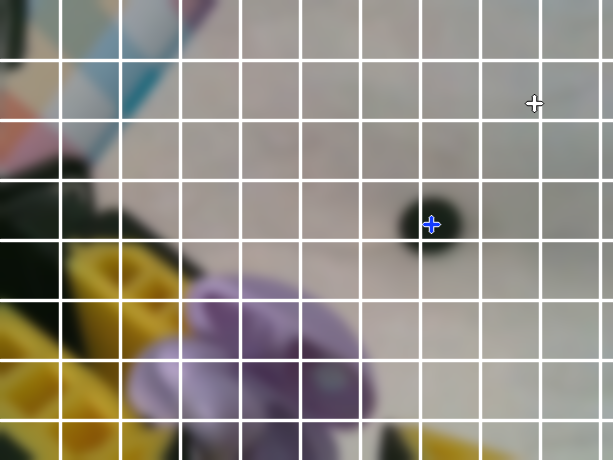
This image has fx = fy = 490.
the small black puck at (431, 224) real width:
0.05 metres
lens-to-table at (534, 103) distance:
0.42 metres
